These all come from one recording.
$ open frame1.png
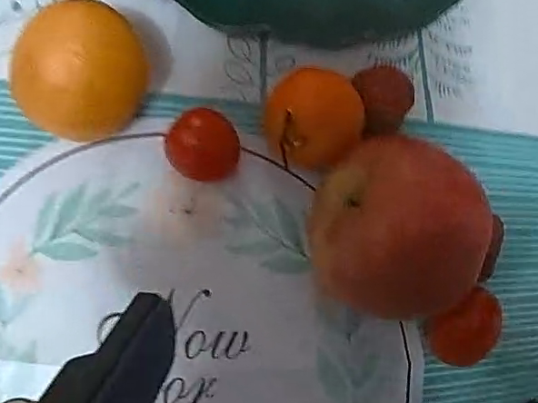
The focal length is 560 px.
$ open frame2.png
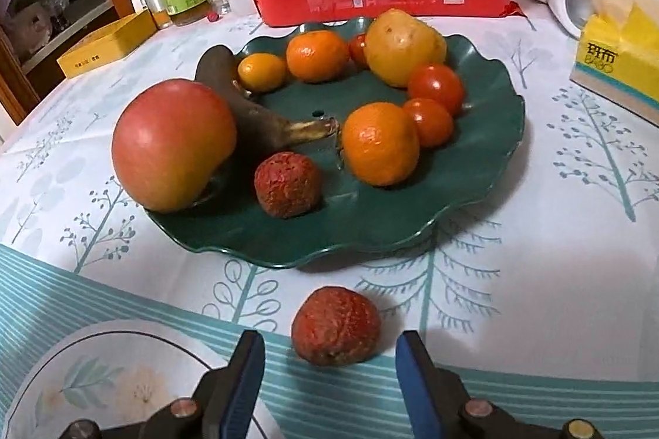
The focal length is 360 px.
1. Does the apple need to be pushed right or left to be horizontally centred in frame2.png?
Right
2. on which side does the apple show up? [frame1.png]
Right
